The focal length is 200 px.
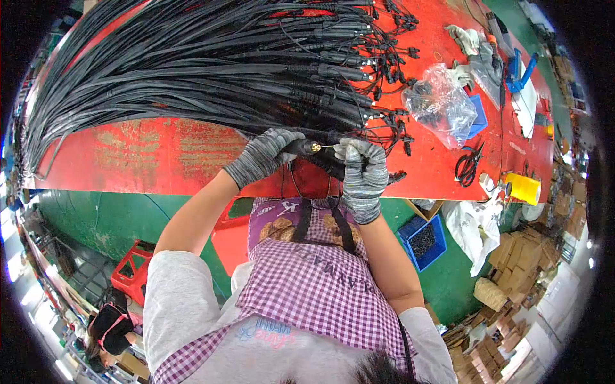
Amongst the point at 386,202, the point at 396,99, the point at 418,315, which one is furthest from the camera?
the point at 386,202

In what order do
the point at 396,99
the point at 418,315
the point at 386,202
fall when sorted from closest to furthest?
the point at 418,315, the point at 396,99, the point at 386,202

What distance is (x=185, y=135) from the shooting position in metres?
0.471

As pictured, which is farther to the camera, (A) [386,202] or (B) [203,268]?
(A) [386,202]

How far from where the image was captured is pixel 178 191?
525 mm

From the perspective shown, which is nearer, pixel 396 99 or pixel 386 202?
pixel 396 99

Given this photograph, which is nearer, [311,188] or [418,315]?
[418,315]

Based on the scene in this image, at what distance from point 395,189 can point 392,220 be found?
0.898 metres

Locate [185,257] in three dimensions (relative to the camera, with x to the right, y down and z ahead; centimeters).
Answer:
(-17.7, 9.4, 25.0)

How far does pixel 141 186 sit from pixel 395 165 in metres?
0.830

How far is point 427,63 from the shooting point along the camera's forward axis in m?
0.447

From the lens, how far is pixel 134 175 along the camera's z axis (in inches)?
19.22

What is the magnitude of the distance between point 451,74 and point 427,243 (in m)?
1.358

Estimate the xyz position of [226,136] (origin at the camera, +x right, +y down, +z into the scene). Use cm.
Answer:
(-20.1, -15.7, 48.2)

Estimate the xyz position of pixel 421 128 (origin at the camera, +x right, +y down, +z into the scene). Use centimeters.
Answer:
(37.4, -21.0, 50.6)

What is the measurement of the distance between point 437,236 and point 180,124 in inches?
70.01

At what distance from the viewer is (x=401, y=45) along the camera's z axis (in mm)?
431

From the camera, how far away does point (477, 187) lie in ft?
1.821

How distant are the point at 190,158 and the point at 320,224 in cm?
40.5

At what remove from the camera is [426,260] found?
4.328 feet

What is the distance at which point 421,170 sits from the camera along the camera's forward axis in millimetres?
543

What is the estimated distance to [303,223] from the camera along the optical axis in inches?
16.22

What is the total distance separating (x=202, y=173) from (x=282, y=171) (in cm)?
23.4
